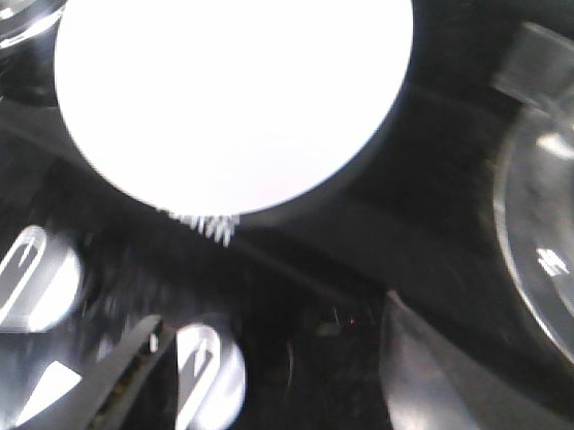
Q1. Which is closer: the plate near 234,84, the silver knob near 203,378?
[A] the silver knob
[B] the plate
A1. [A] the silver knob

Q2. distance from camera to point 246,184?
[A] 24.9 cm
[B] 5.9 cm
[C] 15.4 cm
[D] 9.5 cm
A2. [A] 24.9 cm

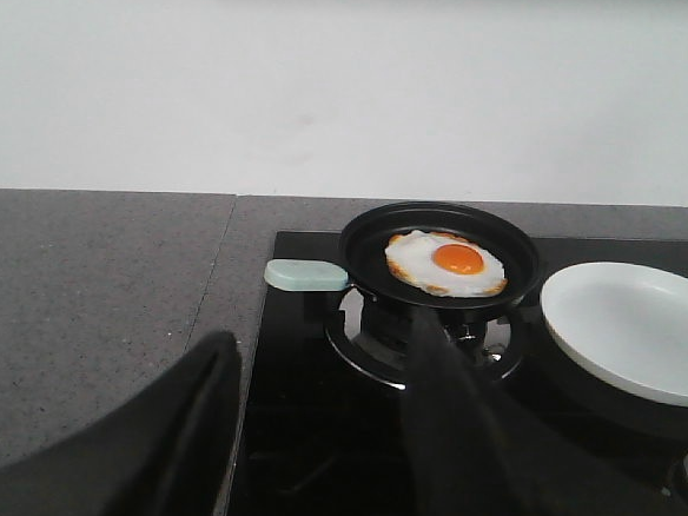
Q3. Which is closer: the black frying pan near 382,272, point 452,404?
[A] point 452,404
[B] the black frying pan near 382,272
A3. [A] point 452,404

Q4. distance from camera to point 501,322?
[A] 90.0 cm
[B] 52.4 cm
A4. [B] 52.4 cm

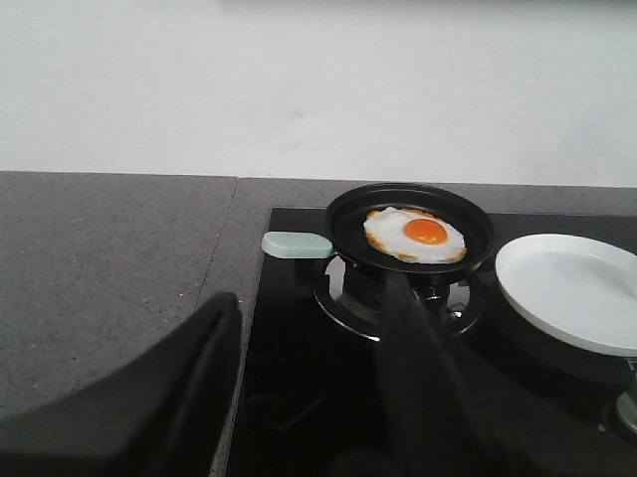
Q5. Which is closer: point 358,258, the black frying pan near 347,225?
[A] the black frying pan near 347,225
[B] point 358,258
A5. [B] point 358,258

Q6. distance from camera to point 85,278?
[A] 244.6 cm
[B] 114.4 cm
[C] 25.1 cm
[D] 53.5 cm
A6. [D] 53.5 cm

